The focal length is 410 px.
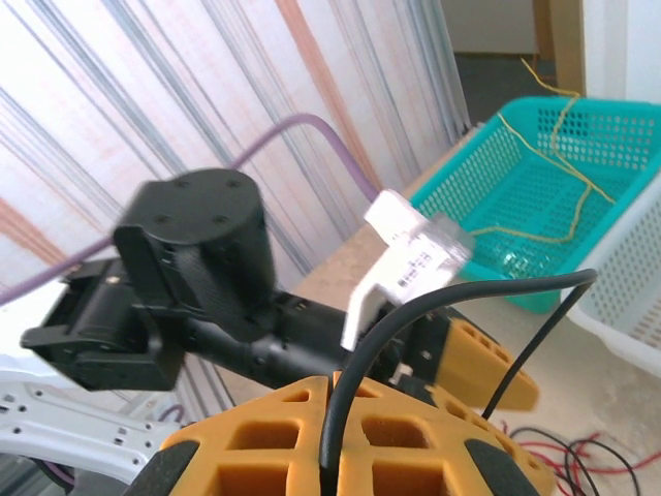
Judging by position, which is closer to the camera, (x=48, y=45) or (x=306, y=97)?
(x=48, y=45)

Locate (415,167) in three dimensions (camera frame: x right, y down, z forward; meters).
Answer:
(0.199, -0.176, 0.924)

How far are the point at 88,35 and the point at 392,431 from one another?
25.26 inches

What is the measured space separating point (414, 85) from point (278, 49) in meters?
0.308

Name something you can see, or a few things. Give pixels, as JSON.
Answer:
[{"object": "yellow cable", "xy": [577, 214]}, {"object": "black cable", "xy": [364, 357]}]

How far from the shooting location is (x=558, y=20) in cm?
67.0

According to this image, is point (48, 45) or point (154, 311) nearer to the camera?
point (154, 311)

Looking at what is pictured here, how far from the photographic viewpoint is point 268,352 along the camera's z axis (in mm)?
221

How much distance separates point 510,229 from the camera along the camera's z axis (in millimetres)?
638

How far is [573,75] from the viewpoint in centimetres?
71.8

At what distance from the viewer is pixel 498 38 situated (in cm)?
256.6

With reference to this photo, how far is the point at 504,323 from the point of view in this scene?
542 millimetres

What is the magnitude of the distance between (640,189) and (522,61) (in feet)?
8.062

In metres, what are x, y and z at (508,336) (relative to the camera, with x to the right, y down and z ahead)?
(0.235, 0.118, 0.527)

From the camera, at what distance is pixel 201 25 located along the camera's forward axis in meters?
0.594

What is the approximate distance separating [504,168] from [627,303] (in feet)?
1.041

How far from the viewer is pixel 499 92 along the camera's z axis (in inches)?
94.66

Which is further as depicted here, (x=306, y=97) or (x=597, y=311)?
(x=306, y=97)
